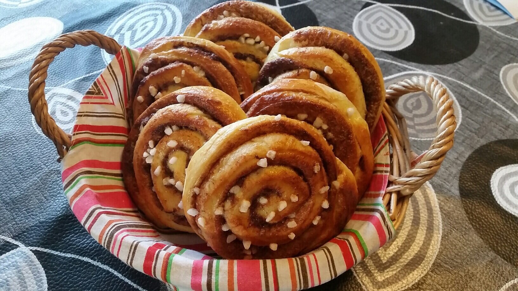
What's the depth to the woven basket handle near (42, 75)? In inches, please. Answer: 13.3 in.
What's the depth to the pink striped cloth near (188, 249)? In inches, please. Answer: 13.6 in.
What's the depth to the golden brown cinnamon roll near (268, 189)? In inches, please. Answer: 12.7 in.
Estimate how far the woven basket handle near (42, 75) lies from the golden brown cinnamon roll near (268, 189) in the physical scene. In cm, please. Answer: 17.6 cm.
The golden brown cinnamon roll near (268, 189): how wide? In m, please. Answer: 0.113 m.
